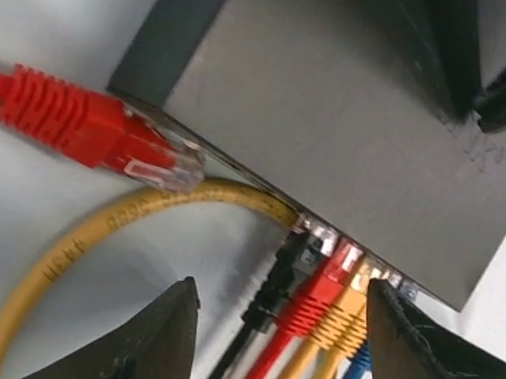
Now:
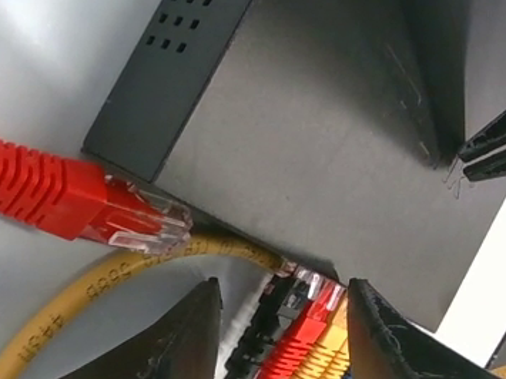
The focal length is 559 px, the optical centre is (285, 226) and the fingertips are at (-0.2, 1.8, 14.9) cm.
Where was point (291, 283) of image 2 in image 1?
[305, 238]
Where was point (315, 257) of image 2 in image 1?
[329, 211]
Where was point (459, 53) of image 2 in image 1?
[473, 12]
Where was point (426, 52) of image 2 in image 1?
[440, 11]
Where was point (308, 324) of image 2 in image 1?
[324, 282]
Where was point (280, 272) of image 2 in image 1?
[295, 229]
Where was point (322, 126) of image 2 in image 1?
[333, 74]
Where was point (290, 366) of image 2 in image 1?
[305, 325]
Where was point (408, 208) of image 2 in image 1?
[427, 173]
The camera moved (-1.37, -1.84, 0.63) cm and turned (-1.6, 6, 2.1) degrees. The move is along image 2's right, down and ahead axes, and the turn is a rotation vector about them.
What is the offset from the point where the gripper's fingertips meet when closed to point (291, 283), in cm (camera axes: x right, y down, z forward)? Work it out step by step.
In image 1: (305, 238)
Lens distortion: small
With the camera's turn undone = (305, 238) rotated by (1.6, -6, -2.1) degrees = (247, 223)
Shift in y = 223 - 283 = -60 px
Pixels from centre = 223 - 226 = -3 px
Depth = (focal length * move down - pixels from centre * move ahead) / shift = (559 * (-1.84) - (-3) * 0.63) / (-60) = (-1028.56 - (-1.89)) / (-60) = -1026.67 / (-60) = 17.1 cm
Right of the camera = (x - centre x) * depth / focal length = (291 - 285) * 17.1 / 559 = 0.2 cm
Down from the camera = (y - centre y) * depth / focal length = (283 - 226) * 17.1 / 559 = 1.7 cm
Offset = (right, down, depth) - fingertips = (0.2, 1.7, 17.1) - (-0.2, 1.8, 14.9) = (0.4, -0.1, 2.2) cm
Would the fingertips close on that exact spot? maybe
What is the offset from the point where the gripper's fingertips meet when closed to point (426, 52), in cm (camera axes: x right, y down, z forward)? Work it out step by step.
In image 1: (440, 11)
Lens distortion: small
With the camera's turn undone = (440, 11) rotated by (1.6, -6, -2.1) degrees = (372, -6)
Shift in y = -6 - 52 = -58 px
Pixels from centre = -6 - 226 = -232 px
Depth = (focal length * move down - pixels from centre * move ahead) / shift = (559 * (-1.84) - (-232) * 0.63) / (-58) = (-1028.56 - (-146.16)) / (-58) = -882.4 / (-58) = 15.2 cm
Right of the camera = (x - centre x) * depth / focal length = (426 - 285) * 15.2 / 559 = 3.8 cm
Down from the camera = (y - centre y) * depth / focal length = (52 - 226) * 15.2 / 559 = -4.7 cm
Offset = (right, down, depth) - fingertips = (3.8, -4.7, 15.2) - (-0.2, 1.8, 14.9) = (4.0, -6.5, 0.3) cm
Would the fingertips close on that exact spot? no
